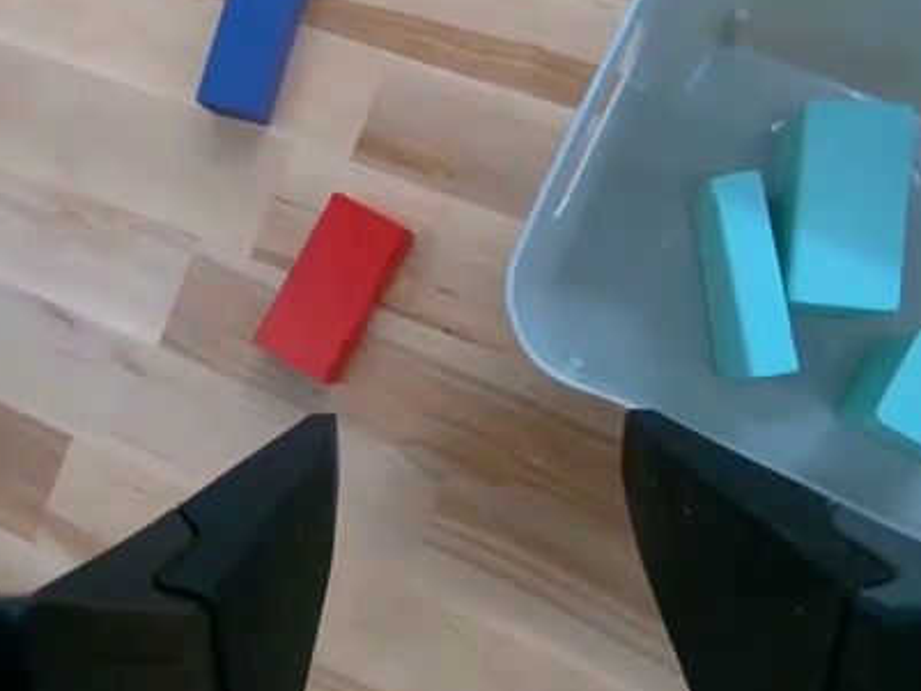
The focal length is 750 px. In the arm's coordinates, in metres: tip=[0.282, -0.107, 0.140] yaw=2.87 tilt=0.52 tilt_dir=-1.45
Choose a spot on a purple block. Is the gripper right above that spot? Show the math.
Purple block: at (260, 14)
Where the gripper would land: (546, 418)
Offset right in the picture: about -0.099 m
Offset up in the picture: about 0.147 m
Picture right, in the arm's axes = (cos(yaw), sin(yaw)) = (cos(2.87), sin(2.87)) = (-0.963, 0.268)
Picture up, in the arm's axes = (-sin(yaw), cos(yaw)) = (-0.268, -0.963)
Move = offset right * picture right + offset up * picture up = -0.099 * (-0.963, 0.268) + 0.147 * (-0.268, -0.963) = (0.056, -0.168) m
Goal = tip + move = (0.282, -0.107) + (0.056, -0.168) = (0.338, -0.275) m
Distance to move = sqrt(0.056^2 + (-0.168)^2) = 0.177 m
Lined up (within 0.02 m)? 0.177 >= 0.02, so no
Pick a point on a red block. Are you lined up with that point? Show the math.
Red block: at (331, 288)
Where the gripper would land: (546, 418)
Offset right in the picture: about -0.071 m
Offset up in the picture: about 0.045 m
Picture right, in the arm's axes = (cos(yaw), sin(yaw)) = (cos(2.87), sin(2.87)) = (-0.963, 0.268)
Picture up, in the arm's axes = (-sin(yaw), cos(yaw)) = (-0.268, -0.963)
Move = offset right * picture right + offset up * picture up = -0.071 * (-0.963, 0.268) + 0.045 * (-0.268, -0.963) = (0.056, -0.062) m
Goal = tip + move = (0.282, -0.107) + (0.056, -0.062) = (0.338, -0.169) m
Distance to move = sqrt(0.056^2 + (-0.062)^2) = 0.084 m
Lined up (within 0.02 m)? 0.084 >= 0.02, so no
